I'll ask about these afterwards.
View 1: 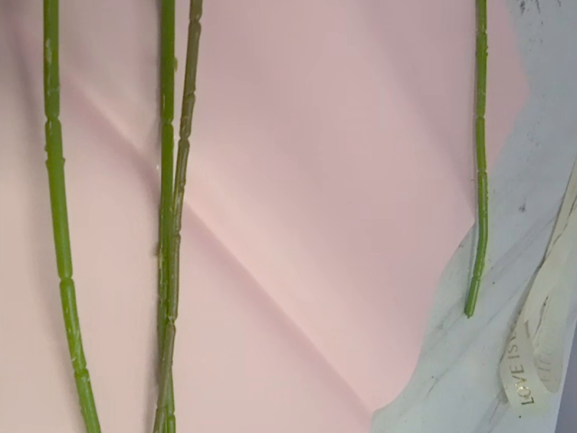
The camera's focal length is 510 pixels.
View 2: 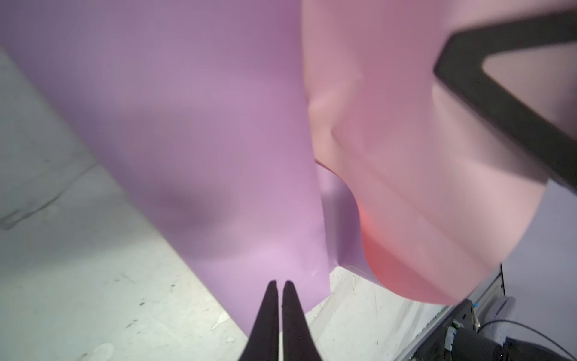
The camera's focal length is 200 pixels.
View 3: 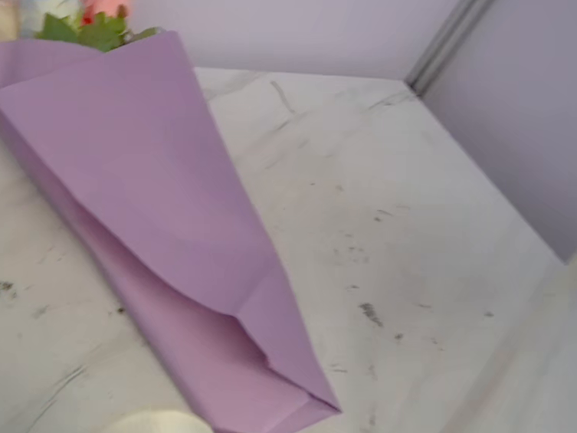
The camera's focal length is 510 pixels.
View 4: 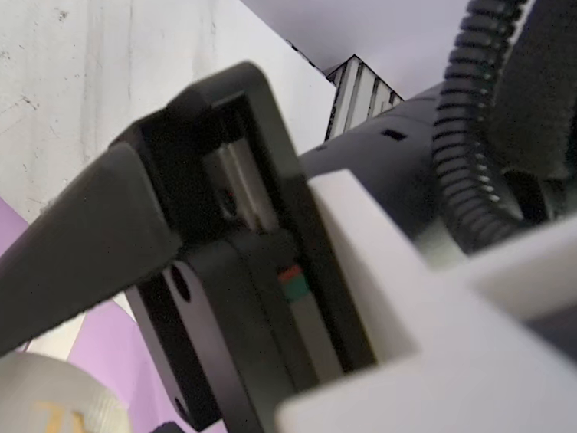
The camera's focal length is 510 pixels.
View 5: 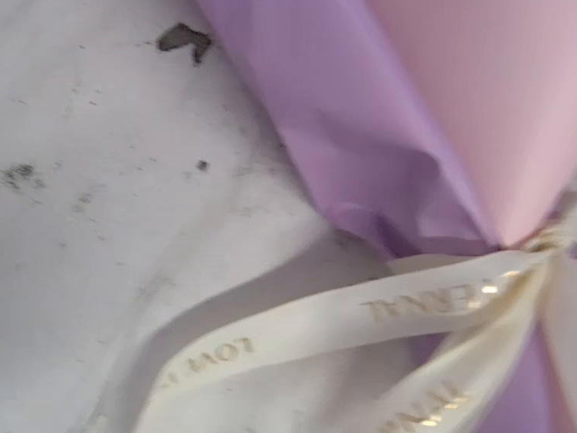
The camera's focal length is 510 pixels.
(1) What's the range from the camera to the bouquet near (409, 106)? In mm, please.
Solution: Somewhere near 226 millimetres.
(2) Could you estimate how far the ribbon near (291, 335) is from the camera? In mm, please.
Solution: Estimated at 263 millimetres.
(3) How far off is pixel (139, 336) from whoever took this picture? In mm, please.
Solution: Close to 247 millimetres.
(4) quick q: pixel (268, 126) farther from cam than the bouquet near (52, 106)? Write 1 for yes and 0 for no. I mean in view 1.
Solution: 1
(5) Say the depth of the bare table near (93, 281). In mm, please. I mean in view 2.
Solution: Maybe 134 millimetres.
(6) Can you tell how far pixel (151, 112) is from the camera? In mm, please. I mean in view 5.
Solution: The camera is 282 millimetres from pixel (151, 112).
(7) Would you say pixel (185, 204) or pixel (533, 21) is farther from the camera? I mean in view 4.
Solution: The farther one is pixel (533, 21).
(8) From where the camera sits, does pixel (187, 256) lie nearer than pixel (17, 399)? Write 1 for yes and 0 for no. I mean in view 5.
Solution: 0
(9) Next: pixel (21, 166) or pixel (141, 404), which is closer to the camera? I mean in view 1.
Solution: Looks like pixel (21, 166).
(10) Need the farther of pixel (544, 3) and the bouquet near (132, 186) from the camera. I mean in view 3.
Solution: The farther one is pixel (544, 3).
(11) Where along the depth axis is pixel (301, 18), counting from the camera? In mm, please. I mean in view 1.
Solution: Estimated at 254 millimetres.
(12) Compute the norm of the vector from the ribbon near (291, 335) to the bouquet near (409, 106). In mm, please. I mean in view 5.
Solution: Around 111 millimetres.
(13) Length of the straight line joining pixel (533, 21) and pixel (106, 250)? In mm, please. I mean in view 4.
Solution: Approximately 97 millimetres.
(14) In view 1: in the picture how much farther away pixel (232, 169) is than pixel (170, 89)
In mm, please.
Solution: Pixel (232, 169) sits 35 millimetres further back.
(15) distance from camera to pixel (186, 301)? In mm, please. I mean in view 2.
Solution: Pixel (186, 301) sits about 161 millimetres away.
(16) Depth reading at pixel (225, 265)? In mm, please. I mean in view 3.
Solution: 418 millimetres, roughly.
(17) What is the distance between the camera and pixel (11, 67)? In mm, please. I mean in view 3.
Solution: Roughly 468 millimetres from the viewpoint.
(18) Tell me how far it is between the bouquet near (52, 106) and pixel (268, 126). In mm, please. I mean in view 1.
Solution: Approximately 109 millimetres.
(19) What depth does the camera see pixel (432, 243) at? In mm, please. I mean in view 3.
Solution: It's roughly 670 millimetres from the lens.
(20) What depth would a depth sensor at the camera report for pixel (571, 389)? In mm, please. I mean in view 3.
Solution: I'd estimate 610 millimetres.
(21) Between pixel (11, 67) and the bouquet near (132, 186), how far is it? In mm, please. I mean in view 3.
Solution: Straight line: 191 millimetres.
